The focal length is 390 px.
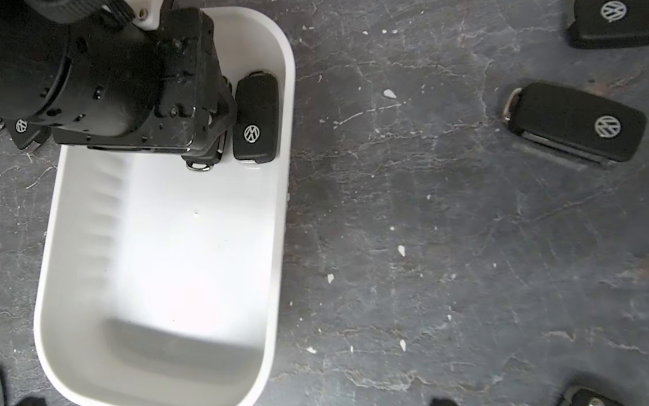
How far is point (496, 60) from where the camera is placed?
297mm

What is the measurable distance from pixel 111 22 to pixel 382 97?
198 millimetres

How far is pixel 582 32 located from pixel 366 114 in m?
0.134

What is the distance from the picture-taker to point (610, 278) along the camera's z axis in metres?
0.271

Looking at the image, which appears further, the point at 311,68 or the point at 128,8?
the point at 311,68

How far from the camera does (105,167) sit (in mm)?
280

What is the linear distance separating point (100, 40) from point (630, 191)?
30.7 centimetres

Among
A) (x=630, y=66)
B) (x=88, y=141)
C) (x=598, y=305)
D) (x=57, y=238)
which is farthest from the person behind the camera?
(x=630, y=66)

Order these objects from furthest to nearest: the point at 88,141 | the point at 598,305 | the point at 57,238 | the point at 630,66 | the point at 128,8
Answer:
1. the point at 630,66
2. the point at 598,305
3. the point at 57,238
4. the point at 88,141
5. the point at 128,8

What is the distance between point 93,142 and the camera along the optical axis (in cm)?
18.2

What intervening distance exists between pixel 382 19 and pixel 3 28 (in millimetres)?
262

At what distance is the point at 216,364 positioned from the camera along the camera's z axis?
273mm

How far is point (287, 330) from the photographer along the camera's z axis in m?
0.277

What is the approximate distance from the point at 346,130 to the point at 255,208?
87 mm

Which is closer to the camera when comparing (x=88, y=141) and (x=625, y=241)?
(x=88, y=141)

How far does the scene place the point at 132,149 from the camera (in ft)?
0.650

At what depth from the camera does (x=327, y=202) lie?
289mm

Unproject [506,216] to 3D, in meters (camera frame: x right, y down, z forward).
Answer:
(0.111, 0.008, 0.280)

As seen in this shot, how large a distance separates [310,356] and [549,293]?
0.152 m

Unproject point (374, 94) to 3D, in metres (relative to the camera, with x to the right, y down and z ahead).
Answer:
(0.033, -0.075, 0.299)

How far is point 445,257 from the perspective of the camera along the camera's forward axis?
0.914 feet

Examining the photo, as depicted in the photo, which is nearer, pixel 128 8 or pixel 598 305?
pixel 128 8

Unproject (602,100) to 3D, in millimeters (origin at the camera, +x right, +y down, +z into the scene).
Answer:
(161, -58, 274)
